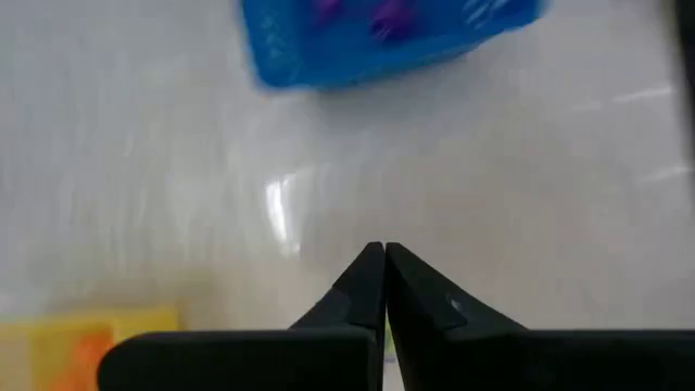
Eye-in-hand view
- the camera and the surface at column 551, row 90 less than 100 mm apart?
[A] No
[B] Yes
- A
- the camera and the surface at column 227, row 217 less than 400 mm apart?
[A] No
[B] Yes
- B
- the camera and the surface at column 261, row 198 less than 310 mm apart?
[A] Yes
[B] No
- A
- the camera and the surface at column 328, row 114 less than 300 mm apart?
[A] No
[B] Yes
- B
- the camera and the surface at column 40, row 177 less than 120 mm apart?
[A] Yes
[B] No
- B
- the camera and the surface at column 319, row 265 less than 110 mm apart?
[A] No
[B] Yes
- A
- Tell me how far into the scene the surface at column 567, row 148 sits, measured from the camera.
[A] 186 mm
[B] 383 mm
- A
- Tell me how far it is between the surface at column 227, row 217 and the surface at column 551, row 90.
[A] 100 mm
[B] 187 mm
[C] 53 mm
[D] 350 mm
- B
